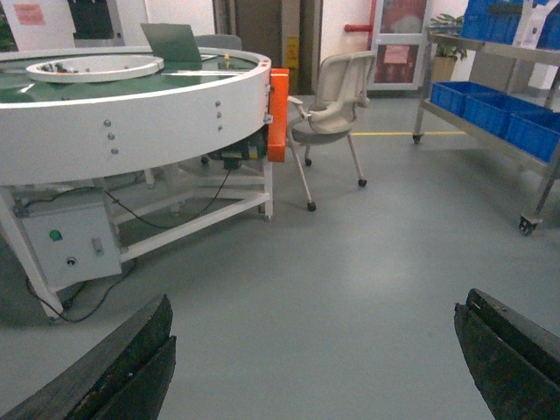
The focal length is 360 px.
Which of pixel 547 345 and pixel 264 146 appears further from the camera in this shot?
pixel 264 146

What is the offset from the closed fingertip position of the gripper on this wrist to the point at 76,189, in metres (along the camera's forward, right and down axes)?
(1.216, -0.803, -0.136)

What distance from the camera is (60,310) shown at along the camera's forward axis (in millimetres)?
1387

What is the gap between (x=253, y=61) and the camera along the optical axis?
6.624ft

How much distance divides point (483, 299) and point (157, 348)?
0.271 feet

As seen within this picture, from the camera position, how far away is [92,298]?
151.7cm

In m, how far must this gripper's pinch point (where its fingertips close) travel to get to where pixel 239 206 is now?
1.79

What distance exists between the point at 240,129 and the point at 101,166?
21.26 inches

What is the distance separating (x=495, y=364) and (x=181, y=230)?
1667 millimetres

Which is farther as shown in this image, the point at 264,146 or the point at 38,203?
the point at 264,146

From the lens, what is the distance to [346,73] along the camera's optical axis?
184.0 cm

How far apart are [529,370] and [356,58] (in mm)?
1954

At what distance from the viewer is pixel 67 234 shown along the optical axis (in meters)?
1.24

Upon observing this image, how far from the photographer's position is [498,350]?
86 mm

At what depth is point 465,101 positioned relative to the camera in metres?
2.48

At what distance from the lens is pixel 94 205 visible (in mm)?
1236

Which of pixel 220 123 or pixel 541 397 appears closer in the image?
pixel 541 397

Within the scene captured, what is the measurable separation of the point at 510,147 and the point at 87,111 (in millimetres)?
2123

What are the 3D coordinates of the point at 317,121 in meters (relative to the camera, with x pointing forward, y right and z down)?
(1.950, 0.156, -0.543)

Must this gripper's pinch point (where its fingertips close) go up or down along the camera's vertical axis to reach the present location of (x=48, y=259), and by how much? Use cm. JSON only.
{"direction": "down", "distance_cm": 12.0}

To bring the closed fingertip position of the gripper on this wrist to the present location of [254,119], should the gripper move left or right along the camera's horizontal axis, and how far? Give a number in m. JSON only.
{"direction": "left", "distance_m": 0.156}

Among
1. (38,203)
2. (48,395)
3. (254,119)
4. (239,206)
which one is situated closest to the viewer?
(48,395)

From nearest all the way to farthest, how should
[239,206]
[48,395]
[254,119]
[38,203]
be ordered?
[48,395] → [38,203] → [254,119] → [239,206]

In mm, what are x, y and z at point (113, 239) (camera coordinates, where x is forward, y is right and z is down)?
(1324, -659, 74)

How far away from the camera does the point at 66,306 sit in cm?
147.1

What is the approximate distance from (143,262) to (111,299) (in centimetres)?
25.7

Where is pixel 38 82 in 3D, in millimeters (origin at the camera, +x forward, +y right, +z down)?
(1485, -1061, -581)
